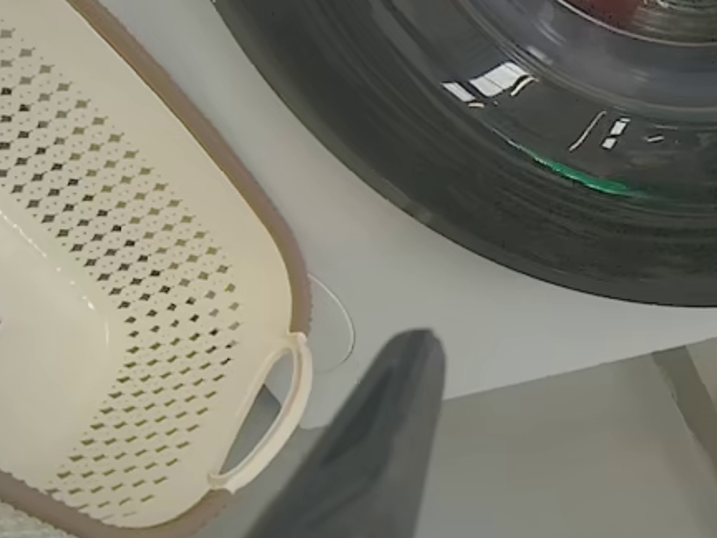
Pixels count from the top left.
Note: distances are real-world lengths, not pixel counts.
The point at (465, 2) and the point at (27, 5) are 22 cm apart.
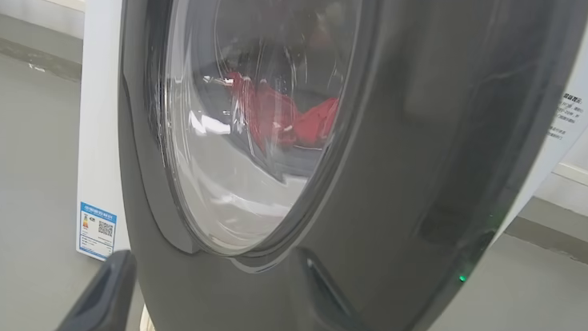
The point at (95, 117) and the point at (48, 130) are 52 cm apart.
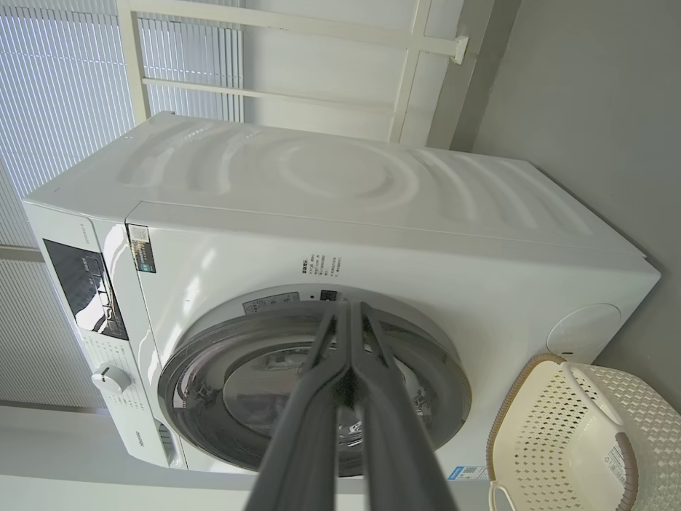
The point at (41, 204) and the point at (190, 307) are 20 cm apart.
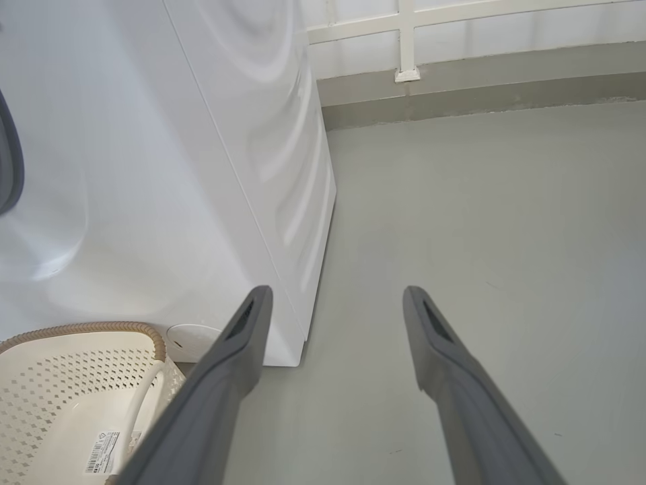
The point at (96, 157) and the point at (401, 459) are 39 cm apart.
